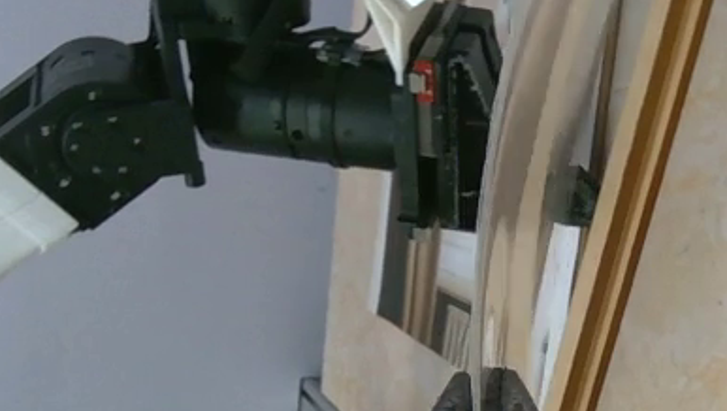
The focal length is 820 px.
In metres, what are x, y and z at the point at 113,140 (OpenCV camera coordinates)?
(-0.105, -0.027, 0.381)

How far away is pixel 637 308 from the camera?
0.390m

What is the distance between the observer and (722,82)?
0.349 metres

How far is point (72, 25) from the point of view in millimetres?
812

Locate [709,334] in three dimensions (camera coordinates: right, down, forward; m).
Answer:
(0.154, 0.057, 0.341)

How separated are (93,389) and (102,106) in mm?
552

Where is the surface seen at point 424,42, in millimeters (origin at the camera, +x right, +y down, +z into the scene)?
(28, -69, 356)

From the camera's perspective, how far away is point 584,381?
41.4 cm

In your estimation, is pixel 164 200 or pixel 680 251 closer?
pixel 680 251

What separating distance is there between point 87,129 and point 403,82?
13.7 cm

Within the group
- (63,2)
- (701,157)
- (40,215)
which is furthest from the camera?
(63,2)

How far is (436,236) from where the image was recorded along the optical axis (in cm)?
61.2

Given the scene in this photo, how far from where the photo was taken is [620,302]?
399 millimetres

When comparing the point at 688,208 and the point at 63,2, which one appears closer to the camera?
the point at 688,208

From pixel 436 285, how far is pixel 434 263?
1.7cm

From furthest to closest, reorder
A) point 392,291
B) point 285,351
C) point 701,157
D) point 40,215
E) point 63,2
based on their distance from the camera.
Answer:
point 285,351 > point 63,2 > point 392,291 > point 40,215 > point 701,157

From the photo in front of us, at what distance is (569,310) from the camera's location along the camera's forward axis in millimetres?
430

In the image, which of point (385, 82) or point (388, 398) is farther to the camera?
point (388, 398)

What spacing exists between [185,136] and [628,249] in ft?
0.706

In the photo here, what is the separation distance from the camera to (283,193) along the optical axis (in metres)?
0.888

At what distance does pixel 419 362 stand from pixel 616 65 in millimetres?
304

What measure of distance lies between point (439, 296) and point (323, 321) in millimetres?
347

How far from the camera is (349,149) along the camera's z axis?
15.02 inches
